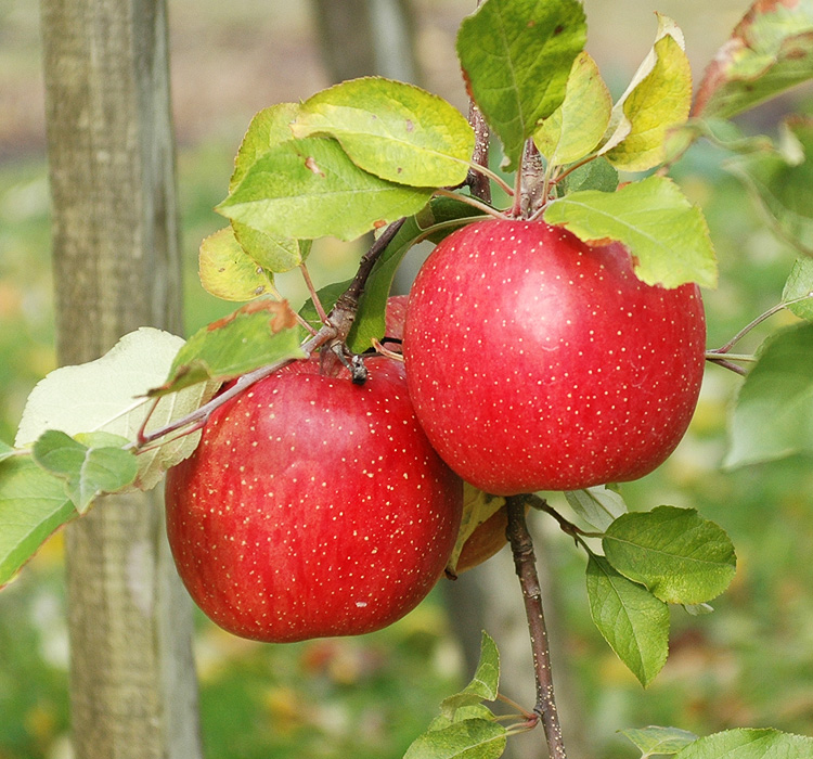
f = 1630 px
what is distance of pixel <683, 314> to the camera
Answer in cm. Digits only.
44.3

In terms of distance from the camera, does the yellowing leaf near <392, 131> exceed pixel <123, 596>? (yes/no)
No

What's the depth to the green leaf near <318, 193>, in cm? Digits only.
42.9

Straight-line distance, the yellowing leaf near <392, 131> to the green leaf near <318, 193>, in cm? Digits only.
2.7

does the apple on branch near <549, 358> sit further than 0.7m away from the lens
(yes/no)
No

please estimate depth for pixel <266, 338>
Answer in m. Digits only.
0.404

